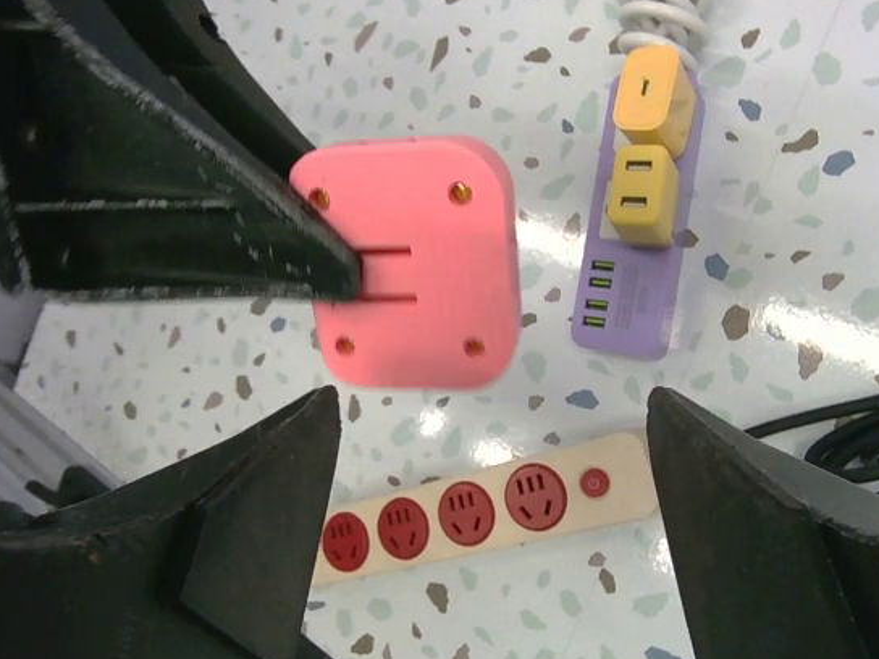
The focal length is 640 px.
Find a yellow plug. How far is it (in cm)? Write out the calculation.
Location: (655, 105)
Endpoints: (647, 142), (668, 46)
Size in pixels = √((668 - 647)² + (142 - 46)²) = 98 px
Actual size ≈ 4.6 cm
Distance from the camera = focal length × actual size / size in pixels = 640 × 4.6 / 98 = 30.0 cm
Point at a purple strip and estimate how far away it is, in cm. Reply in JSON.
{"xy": [640, 296], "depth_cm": 33.9}
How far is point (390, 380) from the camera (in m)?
0.172
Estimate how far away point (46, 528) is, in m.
0.068
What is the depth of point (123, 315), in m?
0.570
